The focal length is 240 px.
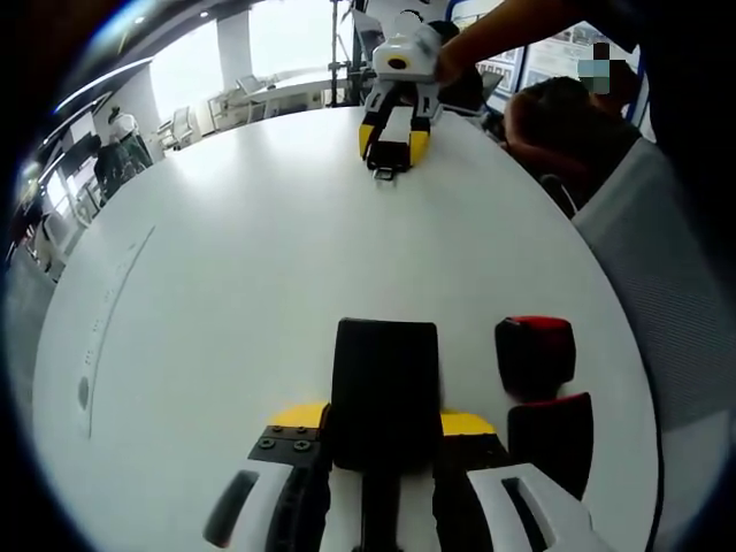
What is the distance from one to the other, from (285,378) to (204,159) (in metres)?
0.496

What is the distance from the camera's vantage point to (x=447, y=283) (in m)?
0.173

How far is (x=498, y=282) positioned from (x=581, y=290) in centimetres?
9.9

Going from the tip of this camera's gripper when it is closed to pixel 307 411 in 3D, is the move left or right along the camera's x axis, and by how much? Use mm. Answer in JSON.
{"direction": "left", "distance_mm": 34}

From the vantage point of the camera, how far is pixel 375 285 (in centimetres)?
17.1

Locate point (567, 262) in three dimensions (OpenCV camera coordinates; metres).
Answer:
(0.191, -0.031, 0.191)

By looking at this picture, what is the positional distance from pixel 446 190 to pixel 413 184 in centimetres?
3.7

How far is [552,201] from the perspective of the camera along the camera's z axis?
25.5 centimetres

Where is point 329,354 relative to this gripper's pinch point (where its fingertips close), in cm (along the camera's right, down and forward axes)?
(-3.3, -2.1, 2.7)

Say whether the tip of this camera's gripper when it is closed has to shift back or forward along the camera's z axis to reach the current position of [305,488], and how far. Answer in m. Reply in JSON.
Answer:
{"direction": "back", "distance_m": 0.066}

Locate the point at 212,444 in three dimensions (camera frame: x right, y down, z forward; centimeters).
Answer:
(-10.5, 9.5, 10.4)

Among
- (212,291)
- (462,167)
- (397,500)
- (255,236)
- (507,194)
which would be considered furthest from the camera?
(462,167)

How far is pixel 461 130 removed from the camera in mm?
385

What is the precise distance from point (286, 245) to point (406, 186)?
0.460 ft

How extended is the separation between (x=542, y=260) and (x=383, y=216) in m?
0.156

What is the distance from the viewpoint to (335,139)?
332 millimetres

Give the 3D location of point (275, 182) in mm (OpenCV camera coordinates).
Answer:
(-126, -136, 256)

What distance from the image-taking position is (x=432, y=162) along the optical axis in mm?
283

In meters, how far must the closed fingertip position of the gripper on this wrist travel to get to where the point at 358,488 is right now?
0.050

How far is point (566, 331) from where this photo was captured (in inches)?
4.60

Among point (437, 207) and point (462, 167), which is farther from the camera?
point (462, 167)

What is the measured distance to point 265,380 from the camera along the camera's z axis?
132mm

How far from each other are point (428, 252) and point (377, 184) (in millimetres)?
111

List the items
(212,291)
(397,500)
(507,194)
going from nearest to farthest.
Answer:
(397,500) → (212,291) → (507,194)

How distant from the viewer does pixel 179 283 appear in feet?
0.564

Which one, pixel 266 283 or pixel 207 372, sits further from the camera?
pixel 266 283

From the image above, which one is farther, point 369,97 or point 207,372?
point 369,97
